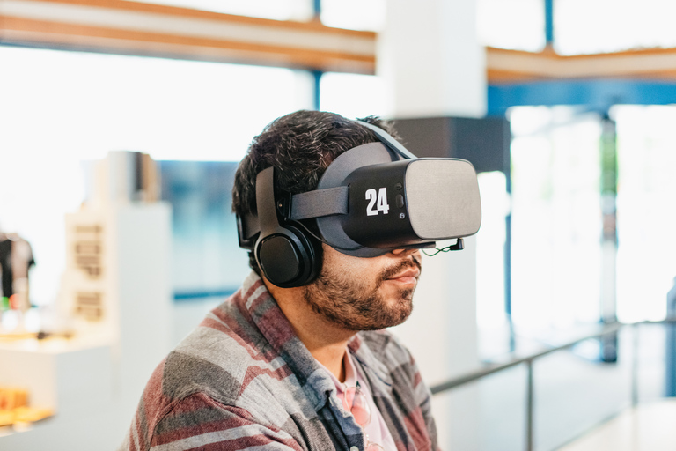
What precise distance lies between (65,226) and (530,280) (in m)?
4.04

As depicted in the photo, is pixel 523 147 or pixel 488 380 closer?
pixel 488 380

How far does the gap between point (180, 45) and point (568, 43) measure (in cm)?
299

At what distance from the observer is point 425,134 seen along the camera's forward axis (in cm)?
152

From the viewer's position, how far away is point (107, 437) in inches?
144

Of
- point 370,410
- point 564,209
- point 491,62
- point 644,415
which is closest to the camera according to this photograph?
point 370,410

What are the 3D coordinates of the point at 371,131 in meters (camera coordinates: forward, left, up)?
(1.04, -0.05, 0.15)

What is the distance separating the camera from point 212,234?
5.74m

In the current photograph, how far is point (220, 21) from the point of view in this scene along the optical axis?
4.80 m

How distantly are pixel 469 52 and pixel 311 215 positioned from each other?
2283mm

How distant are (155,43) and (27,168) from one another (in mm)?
1256

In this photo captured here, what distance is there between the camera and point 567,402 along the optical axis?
4438mm

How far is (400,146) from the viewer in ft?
3.40

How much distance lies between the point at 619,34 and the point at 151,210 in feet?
11.1

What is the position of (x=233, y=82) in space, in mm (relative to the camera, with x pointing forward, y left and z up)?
(5305, 865, 1186)

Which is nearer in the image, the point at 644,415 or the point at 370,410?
the point at 370,410

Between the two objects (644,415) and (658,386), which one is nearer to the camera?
(644,415)

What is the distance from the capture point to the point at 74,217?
400 centimetres

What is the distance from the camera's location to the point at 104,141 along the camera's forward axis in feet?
15.7

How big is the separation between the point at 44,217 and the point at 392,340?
3779mm

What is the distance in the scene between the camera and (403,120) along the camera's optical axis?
151 cm

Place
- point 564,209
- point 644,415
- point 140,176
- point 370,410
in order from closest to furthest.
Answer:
1. point 370,410
2. point 644,415
3. point 140,176
4. point 564,209

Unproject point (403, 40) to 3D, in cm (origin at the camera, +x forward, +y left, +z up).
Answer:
(299, -31, 87)
